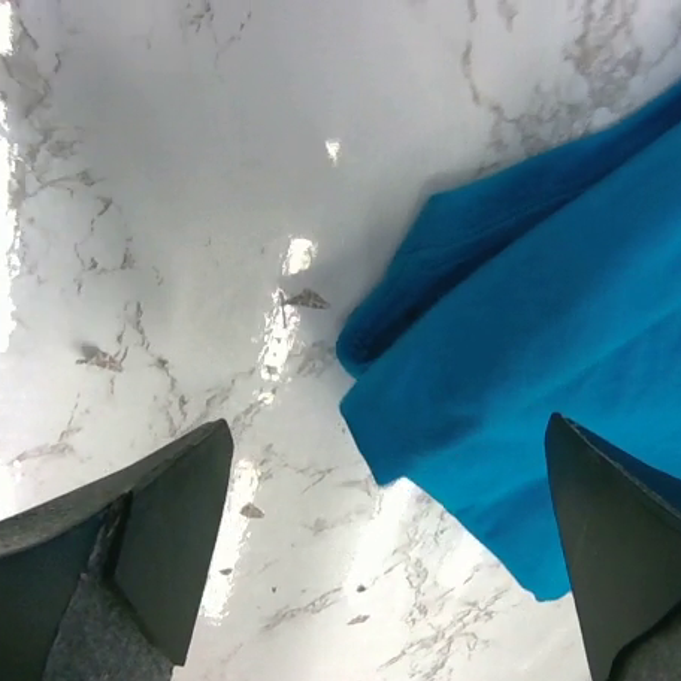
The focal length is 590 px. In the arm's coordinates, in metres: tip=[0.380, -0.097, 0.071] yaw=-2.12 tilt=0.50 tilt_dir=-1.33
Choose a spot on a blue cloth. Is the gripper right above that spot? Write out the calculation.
Blue cloth: at (650, 283)
Going straight down, the gripper lands at: (363, 399)
Offset right in the picture ≈ 0.085 m
Offset up in the picture ≈ 0.026 m
Picture right, in the arm's axes = (cos(yaw), sin(yaw)) = (cos(-2.12), sin(-2.12)) = (-0.522, -0.853)
Picture up, in the arm's axes = (-sin(yaw), cos(yaw)) = (0.853, -0.522)
Move = offset right × picture right + offset up × picture up = 0.085 × (-0.522, -0.853) + 0.026 × (0.853, -0.522) = (-0.022, -0.086) m
New position = tip + move = (0.380, -0.097) + (-0.022, -0.086) = (0.358, -0.183) m
Length of the move = √((-0.022)² + (-0.086)²) = 0.089 m
Lined up (within 0.02 m)? 0.089 ≥ 0.02, so no
